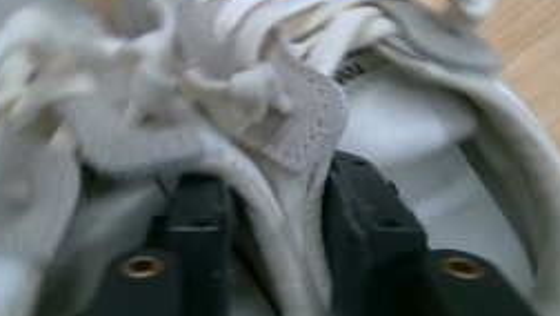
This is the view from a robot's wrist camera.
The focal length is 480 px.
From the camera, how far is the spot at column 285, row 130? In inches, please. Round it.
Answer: It's about 3 in away.
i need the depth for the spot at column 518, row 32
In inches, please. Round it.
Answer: It's about 7 in away.
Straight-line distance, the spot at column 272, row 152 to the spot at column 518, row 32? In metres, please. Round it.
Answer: Roughly 0.14 m in a straight line.
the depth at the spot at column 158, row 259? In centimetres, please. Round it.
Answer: Estimated at 7 cm.
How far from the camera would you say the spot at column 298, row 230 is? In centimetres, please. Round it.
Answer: Approximately 9 cm.
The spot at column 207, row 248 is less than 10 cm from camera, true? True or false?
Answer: true
